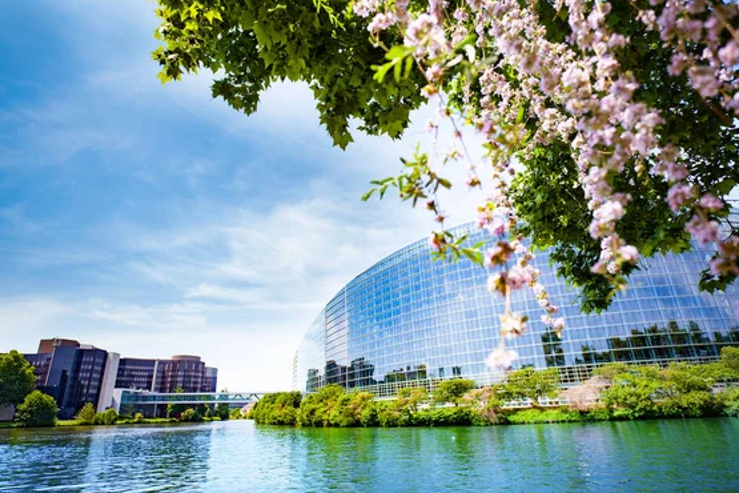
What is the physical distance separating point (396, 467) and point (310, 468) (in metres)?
5.46

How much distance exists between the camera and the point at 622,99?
7.85ft

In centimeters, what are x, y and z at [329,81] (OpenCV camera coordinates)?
(-55, -224, 540)

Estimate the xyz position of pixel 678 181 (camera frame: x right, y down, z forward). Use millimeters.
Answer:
(2250, -470, 2927)

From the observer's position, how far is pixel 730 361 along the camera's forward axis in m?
54.5

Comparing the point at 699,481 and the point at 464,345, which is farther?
the point at 464,345

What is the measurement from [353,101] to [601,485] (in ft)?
62.5

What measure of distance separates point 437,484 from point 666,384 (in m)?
46.5

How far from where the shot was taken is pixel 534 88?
16.5 feet

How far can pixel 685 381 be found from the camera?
1936 inches

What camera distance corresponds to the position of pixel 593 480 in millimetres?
17441

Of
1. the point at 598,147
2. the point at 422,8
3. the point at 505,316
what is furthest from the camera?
the point at 422,8

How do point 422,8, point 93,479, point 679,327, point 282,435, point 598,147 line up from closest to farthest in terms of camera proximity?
point 598,147 → point 422,8 → point 93,479 → point 282,435 → point 679,327

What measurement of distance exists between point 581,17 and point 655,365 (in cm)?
7272

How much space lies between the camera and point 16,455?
33783 millimetres

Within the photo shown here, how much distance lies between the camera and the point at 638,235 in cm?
734

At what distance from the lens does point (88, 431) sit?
7537cm

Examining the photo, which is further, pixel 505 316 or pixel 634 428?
pixel 634 428

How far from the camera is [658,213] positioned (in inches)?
276

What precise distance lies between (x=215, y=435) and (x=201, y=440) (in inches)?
485

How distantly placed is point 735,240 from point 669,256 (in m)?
88.9

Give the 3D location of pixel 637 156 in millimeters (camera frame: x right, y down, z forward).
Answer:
(2792, -937, 4187)

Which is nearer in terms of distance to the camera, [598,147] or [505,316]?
[505,316]
